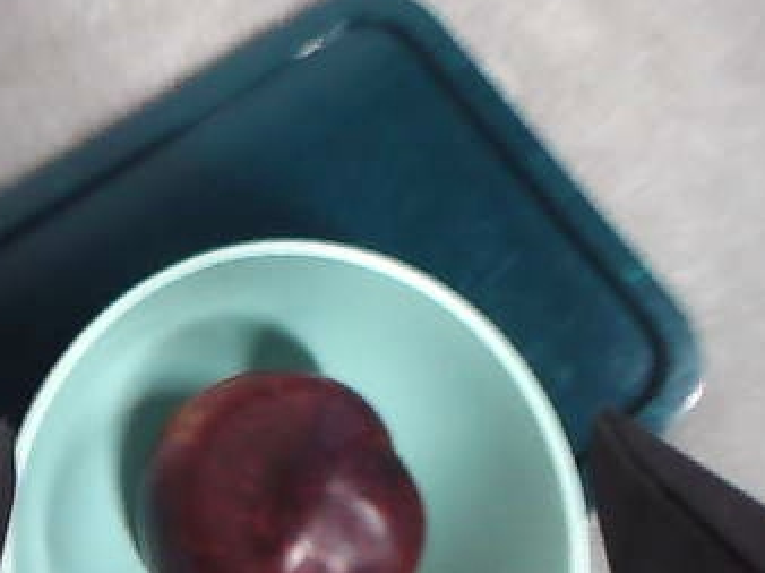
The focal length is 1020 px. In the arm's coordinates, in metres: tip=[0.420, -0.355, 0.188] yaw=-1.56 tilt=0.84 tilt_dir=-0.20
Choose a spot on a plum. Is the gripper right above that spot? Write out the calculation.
Plum: at (284, 515)
Going straight down, the gripper lands at: (204, 555)
Gap right in the picture ≈ 0.015 m
Gap up in the picture ≈ 0.007 m
Picture right, in the arm's axes = (cos(yaw), sin(yaw)) = (cos(-1.56), sin(-1.56)) = (0.011, -1.000)
Picture up, in the arm's axes = (-sin(yaw), cos(yaw)) = (1.000, 0.011)
Move = gap right · picture right + gap up · picture up = 0.015 · (0.011, -1.000) + 0.007 · (1.000, 0.011) = (0.007, -0.015) m
New position = tip + move = (0.420, -0.355) + (0.007, -0.015) = (0.427, -0.370) m
Distance to move = √(0.007² + (-0.015)²) = 0.017 m
Lined up (within 0.02 m)? 0.017 < 0.02, so yes
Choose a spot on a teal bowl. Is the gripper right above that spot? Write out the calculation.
Teal bowl: at (517, 562)
Going straight down, the gripper lands at: (204, 555)
Gap right in the picture ≈ 0.072 m
Gap up in the picture ≈ 0.000 m
Picture right, in the arm's axes = (cos(yaw), sin(yaw)) = (cos(-1.56), sin(-1.56)) = (0.011, -1.000)
Picture up, in the arm's axes = (-sin(yaw), cos(yaw)) = (1.000, 0.011)
Move = gap right · picture right + gap up · picture up = 0.072 · (0.011, -1.000) + 0.000 · (1.000, 0.011) = (0.001, -0.072) m
New position = tip + move = (0.420, -0.355) + (0.001, -0.072) = (0.421, -0.427) m
Distance to move = √(0.001² + (-0.072)²) = 0.072 m
Lined up (within 0.02 m)? 0.072 ≥ 0.02, so no
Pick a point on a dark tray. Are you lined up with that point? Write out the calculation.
Dark tray: at (426, 155)
Going straight down, the gripper lands at: (204, 555)
Gap right in the picture ≈ 0.068 m
Gap up in the picture ≈ 0.121 m
Picture right, in the arm's axes = (cos(yaw), sin(yaw)) = (cos(-1.56), sin(-1.56)) = (0.011, -1.000)
Picture up, in the arm's axes = (-sin(yaw), cos(yaw)) = (1.000, 0.011)
Move = gap right · picture right + gap up · picture up = 0.068 · (0.011, -1.000) + 0.121 · (1.000, 0.011) = (0.122, -0.067) m
New position = tip + move = (0.420, -0.355) + (0.122, -0.067) = (0.542, -0.422) m
Distance to move = √(0.122² + (-0.067)²) = 0.139 m
Lined up (within 0.02 m)? 0.139 ≥ 0.02, so no
